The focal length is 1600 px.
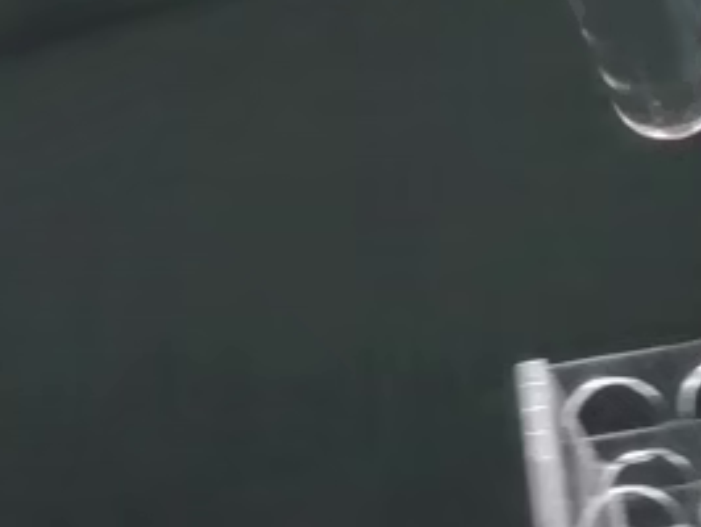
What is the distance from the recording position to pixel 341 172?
49.0 centimetres

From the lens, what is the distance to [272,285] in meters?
0.476

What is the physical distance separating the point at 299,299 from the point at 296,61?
0.295 feet

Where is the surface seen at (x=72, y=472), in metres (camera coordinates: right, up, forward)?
(-0.081, -0.061, 0.467)

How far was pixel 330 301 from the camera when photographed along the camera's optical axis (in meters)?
0.467

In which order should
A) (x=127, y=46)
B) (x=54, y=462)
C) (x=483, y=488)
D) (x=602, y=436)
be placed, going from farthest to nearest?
(x=127, y=46) > (x=54, y=462) > (x=483, y=488) > (x=602, y=436)

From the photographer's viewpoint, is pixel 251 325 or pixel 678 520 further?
pixel 251 325

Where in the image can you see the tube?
(636, 3)

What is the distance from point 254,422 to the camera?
0.455 meters

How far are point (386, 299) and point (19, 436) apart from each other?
11.8 cm

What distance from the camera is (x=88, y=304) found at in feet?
1.629

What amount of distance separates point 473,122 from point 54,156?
0.477 ft

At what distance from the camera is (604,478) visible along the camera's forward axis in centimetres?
38.4

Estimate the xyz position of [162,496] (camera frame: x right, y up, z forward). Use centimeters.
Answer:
(-5.3, -6.5, 45.2)

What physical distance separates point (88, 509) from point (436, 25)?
0.184 m

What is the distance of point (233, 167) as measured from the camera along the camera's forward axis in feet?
1.659

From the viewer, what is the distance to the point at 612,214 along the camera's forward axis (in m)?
0.452

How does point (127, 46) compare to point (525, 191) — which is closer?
point (525, 191)
